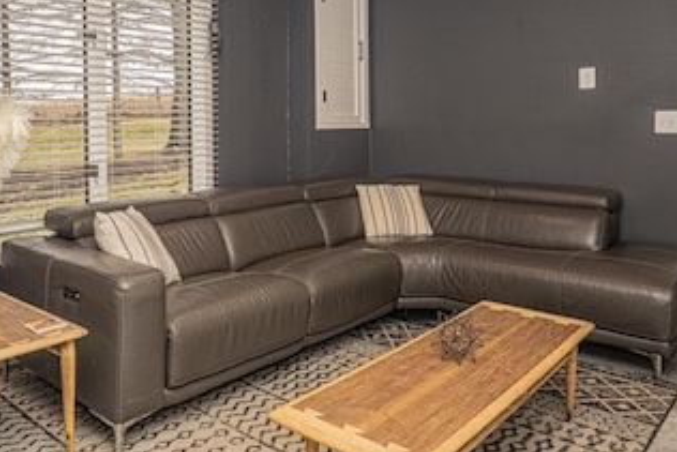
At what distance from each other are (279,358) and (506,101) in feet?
7.99

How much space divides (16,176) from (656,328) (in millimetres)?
3221

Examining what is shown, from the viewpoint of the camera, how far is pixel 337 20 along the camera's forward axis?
4682mm

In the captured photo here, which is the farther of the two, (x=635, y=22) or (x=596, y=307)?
(x=635, y=22)

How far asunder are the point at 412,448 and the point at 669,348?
5.94 ft

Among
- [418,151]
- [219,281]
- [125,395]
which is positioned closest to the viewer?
[125,395]

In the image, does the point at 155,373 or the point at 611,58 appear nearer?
the point at 155,373

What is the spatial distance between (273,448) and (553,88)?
289 centimetres

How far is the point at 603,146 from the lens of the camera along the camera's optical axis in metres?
3.87

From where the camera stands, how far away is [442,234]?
13.9 ft

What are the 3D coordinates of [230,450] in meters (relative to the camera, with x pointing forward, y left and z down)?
(2.50, 0.40, 0.85)

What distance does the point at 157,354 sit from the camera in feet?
8.30

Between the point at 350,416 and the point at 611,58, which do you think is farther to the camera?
the point at 611,58

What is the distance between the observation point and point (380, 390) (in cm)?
206

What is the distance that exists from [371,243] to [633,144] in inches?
69.6

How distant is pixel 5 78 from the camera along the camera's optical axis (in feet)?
10.4

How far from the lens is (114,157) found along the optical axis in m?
3.66

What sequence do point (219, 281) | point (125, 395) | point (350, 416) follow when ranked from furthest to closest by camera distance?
point (219, 281)
point (125, 395)
point (350, 416)

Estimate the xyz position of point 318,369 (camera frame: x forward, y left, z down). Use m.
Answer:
(3.22, 0.09, 0.71)

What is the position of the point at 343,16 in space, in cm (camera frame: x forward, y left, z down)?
(473, -5, -163)

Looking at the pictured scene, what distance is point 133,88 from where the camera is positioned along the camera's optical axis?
3.71 m

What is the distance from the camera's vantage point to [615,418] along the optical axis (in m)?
2.61

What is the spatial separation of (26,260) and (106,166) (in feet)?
2.81
